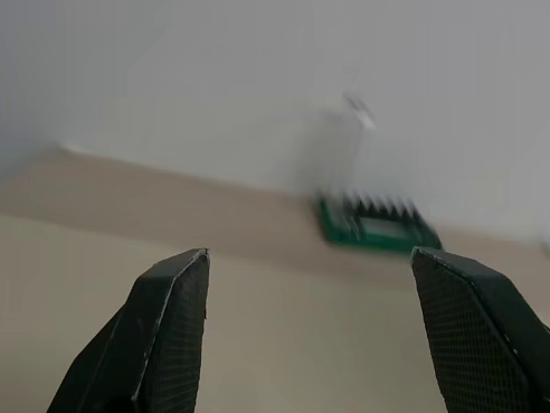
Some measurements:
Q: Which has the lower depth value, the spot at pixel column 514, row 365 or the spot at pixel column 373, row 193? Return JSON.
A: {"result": "spot at pixel column 514, row 365"}
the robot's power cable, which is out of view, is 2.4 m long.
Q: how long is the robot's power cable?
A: 2.4 m
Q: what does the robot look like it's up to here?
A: it looks like it may be getting ready to reach for the green object, with its fingers open.
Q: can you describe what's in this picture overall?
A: two dark gripper fingers reach in from the bottom over a mostly bare beige surface. near the pale wall behind it there's a blurry green object with a row of dark spiky bits, and something pale and hard to make out sticks up next to it. the lighting is dim and the background is out of focus.
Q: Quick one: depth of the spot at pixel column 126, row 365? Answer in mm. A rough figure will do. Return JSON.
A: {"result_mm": 59}
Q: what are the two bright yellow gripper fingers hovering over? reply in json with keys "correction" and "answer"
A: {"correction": "the fingers are black, not bright yellow", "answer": "a beige surface"}
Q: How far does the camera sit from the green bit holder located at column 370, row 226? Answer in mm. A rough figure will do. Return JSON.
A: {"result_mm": 547}
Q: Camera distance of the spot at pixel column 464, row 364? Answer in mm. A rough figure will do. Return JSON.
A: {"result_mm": 75}
